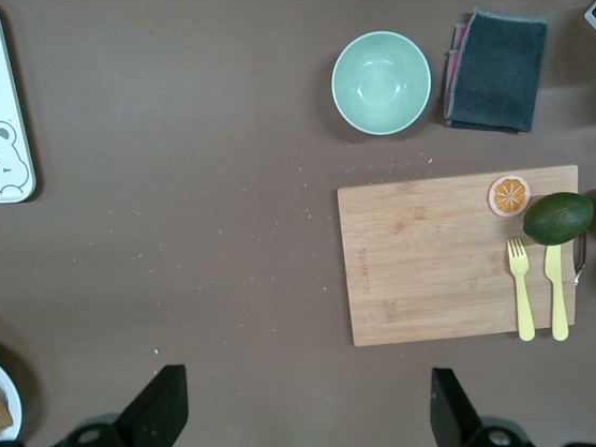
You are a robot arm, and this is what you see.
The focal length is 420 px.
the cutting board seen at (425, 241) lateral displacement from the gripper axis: right 13.3 centimetres
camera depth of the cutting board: 58.1 centimetres
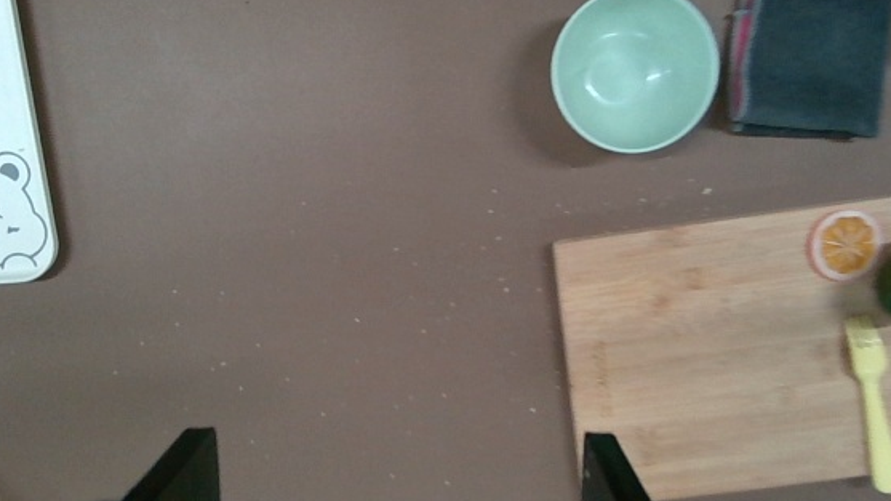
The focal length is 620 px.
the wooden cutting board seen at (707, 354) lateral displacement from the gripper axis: right 23.2 centimetres
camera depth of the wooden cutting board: 51.5 centimetres
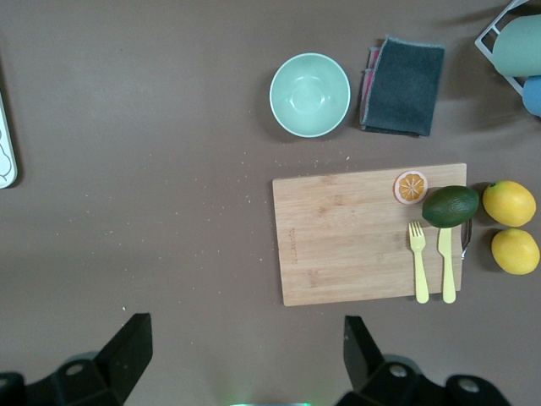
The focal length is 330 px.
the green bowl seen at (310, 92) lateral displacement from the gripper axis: right 7.5 centimetres
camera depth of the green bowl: 52.1 centimetres
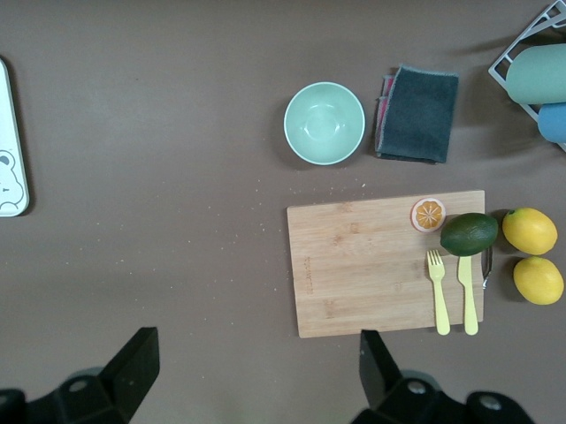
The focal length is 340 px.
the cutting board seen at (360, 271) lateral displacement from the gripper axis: right 14.3 centimetres
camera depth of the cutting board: 58.6 centimetres
